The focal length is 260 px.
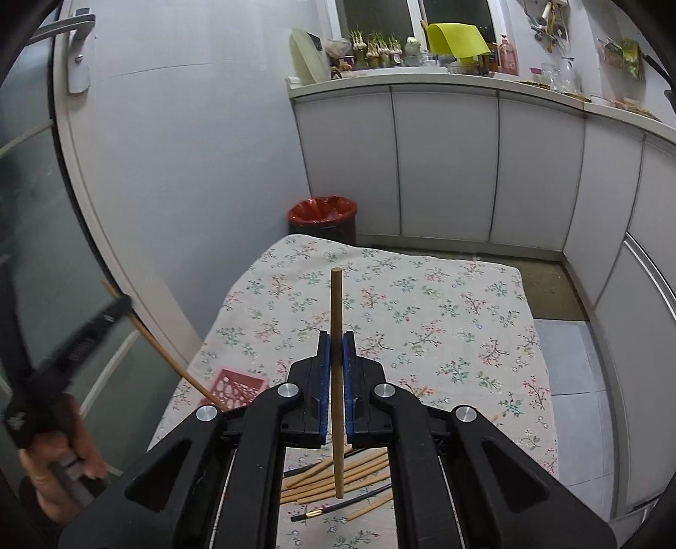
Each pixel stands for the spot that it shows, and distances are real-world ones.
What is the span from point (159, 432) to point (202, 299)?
14.83 inches

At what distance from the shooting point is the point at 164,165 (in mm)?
447

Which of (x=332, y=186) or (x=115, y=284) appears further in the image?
(x=332, y=186)

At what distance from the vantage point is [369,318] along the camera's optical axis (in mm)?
462

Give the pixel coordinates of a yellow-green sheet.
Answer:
(454,38)

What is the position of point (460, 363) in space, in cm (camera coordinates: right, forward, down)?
(19.0, 35.6, 13.5)

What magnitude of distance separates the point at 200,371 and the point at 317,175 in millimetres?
912

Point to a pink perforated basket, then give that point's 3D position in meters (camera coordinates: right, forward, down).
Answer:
(236, 387), at (-0.135, 0.306, 0.148)

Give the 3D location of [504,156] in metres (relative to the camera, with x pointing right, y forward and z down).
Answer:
(0.620, 0.749, -0.448)

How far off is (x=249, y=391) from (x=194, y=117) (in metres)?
0.626

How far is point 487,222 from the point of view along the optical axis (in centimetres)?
93.8

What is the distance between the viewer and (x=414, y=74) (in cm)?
67.4

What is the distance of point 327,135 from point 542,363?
1014 mm

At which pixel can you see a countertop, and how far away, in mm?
[422, 78], 675 mm

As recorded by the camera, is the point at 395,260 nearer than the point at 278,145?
Yes

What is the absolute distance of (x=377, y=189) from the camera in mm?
1018

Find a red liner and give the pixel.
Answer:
(323,215)

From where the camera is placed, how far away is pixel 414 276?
20.76 inches

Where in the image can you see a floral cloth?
[422, 312]

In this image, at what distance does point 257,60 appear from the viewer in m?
0.628

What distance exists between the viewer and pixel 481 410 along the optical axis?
28.7 centimetres

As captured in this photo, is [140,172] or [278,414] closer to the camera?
[278,414]
